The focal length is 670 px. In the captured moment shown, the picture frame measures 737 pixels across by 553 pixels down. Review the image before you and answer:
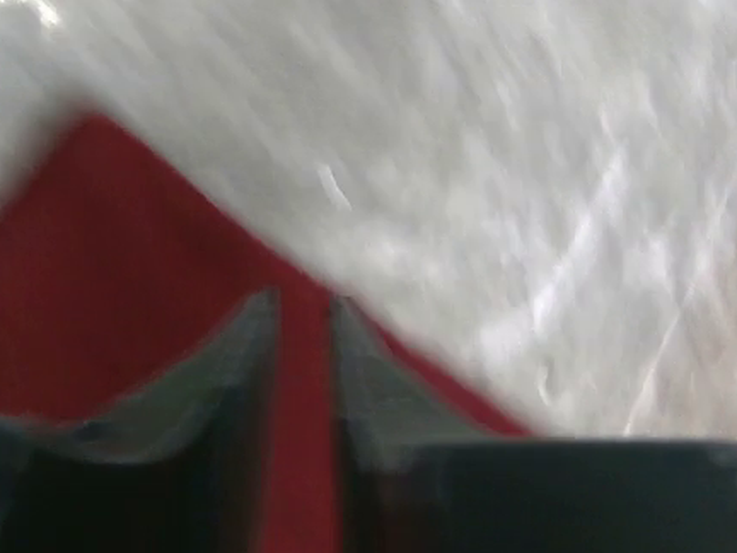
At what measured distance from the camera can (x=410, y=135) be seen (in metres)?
0.281

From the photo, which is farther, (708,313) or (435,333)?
(708,313)

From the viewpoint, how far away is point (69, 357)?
0.773 ft

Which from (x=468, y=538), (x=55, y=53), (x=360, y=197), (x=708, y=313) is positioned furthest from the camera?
(x=708, y=313)

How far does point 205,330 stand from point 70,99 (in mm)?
99

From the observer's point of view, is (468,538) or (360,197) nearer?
(468,538)

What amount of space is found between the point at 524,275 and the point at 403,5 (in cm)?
14.8

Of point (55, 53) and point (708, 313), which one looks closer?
point (55, 53)

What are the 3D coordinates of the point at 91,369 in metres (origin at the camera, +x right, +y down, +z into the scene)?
(-0.102, 0.034, 0.241)

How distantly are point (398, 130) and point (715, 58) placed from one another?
0.201 metres

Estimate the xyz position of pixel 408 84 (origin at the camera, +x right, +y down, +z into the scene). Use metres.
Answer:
(0.016, -0.079, 0.273)

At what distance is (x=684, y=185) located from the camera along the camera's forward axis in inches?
14.99

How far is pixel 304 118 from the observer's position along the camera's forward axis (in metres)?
0.255

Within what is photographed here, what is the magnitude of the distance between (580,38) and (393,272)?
0.463 ft

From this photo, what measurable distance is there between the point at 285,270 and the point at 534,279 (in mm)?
138

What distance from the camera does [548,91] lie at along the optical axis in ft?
1.019

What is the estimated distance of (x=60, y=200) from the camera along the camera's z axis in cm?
21.9

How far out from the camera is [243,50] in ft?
0.768

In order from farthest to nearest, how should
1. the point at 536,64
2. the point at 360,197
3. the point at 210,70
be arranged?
the point at 536,64 > the point at 360,197 > the point at 210,70

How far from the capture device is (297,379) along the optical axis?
0.289m

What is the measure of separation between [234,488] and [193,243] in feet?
0.546

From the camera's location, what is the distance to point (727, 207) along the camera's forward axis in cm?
40.7

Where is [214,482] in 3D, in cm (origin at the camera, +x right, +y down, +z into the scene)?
(-1.7, 2.3, 7.6)
